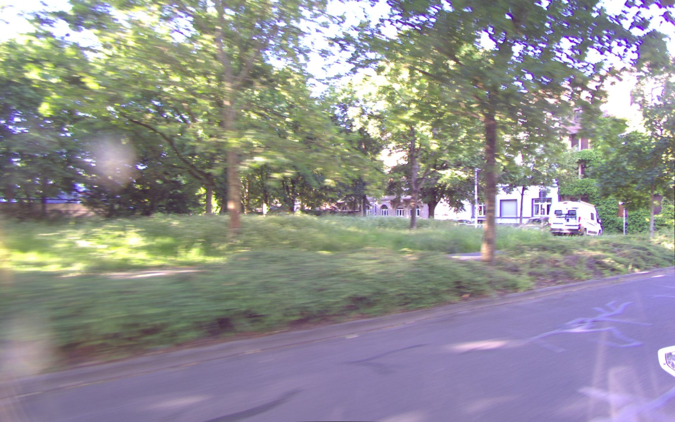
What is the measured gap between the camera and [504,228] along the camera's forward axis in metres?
18.1

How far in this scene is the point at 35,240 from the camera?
9.54 meters

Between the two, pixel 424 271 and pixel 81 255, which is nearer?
pixel 424 271

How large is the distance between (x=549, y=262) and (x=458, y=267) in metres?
4.49

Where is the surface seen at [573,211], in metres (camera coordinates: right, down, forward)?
(16.18, -0.13, 24.03)

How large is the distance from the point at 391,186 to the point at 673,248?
25.8 meters

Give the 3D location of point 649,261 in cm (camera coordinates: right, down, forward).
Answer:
(973, 145, 1087)

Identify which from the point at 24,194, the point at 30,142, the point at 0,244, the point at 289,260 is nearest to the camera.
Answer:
the point at 289,260

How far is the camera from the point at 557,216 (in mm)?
24778

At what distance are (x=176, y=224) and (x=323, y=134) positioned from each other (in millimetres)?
7116

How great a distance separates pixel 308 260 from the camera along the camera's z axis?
602 cm

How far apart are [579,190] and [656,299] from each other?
3503cm

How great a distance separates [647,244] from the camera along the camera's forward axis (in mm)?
12047

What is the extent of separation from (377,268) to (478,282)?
231 centimetres

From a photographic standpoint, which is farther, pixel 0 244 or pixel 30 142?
pixel 30 142

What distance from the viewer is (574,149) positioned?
36.1 metres

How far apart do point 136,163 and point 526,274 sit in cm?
2360

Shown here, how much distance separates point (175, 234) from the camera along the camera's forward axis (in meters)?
12.2

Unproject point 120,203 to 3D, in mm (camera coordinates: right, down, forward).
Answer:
(-13394, -582, 21145)

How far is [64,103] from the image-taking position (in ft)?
25.3

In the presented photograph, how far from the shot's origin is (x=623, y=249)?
34.7 feet

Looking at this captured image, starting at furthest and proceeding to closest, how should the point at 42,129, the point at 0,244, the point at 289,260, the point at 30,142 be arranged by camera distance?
1. the point at 42,129
2. the point at 30,142
3. the point at 0,244
4. the point at 289,260
